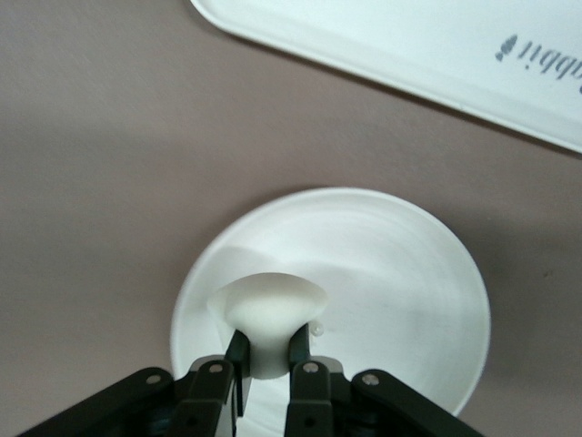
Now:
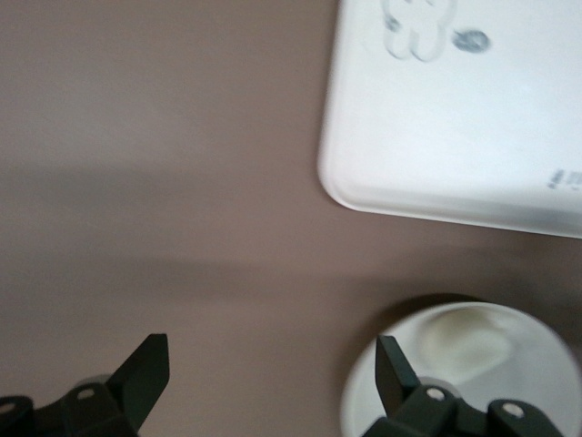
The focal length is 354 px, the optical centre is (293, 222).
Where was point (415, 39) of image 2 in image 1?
out of view
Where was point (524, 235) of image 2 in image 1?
[456, 121]
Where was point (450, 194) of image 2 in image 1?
[366, 37]
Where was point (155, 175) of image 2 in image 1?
out of view
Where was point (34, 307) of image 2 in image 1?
out of view
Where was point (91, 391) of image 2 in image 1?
on the gripper
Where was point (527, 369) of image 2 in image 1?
[432, 302]
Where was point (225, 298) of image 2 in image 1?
[18, 141]
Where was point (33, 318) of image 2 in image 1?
out of view
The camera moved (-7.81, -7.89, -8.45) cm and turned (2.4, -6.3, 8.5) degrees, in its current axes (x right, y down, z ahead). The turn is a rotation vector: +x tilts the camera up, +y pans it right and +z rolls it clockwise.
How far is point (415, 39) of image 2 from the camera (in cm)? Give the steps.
Same point in image 1: out of view, so can't triangulate
Depth by eye ≈ 25.9 cm
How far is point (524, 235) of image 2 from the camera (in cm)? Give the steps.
Same point in image 1: (456, 121)
Lens distortion: small
Without the rotation = (456, 121) rotated by (-2.4, 6.3, -8.5) degrees = (486, 105)
Parallax in y = 105 − 235 = -130 px
Pixels from centre = 105 − 222 = -117 px
Depth = (focal length × move down − pixels from centre × move ahead) ÷ parallax = (354 × (-7.89) − (-117) × (-8.45)) ÷ (-130) = (-2793.06 − 988.65) ÷ (-130) = -3781.71 ÷ (-130) = 29.1 cm
